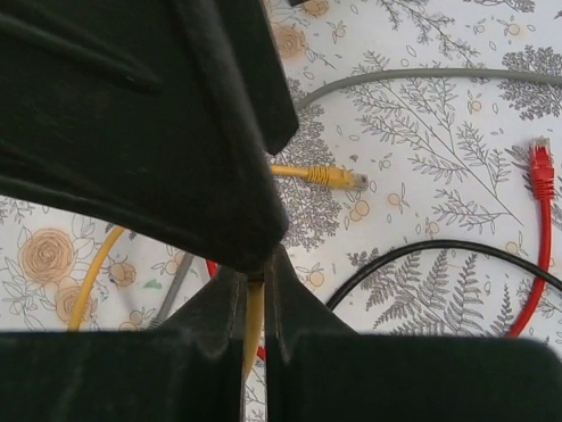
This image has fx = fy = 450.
<question>The surface at (262, 217) — depth, in cm?</question>
<answer>7.6</answer>
<question>The surface at (525, 182) is how far from the surface at (222, 305), in cm?</question>
<answer>30.5</answer>
<question>What's the depth to the surface at (499, 108), in cm?</question>
<answer>33.7</answer>
<question>How much further from the camera does the surface at (323, 34) appear to be than the surface at (222, 305), in cm?</question>
<answer>25.4</answer>
<question>How far off is the surface at (525, 182) from whoever took this picture, in cm?</question>
<answer>32.8</answer>
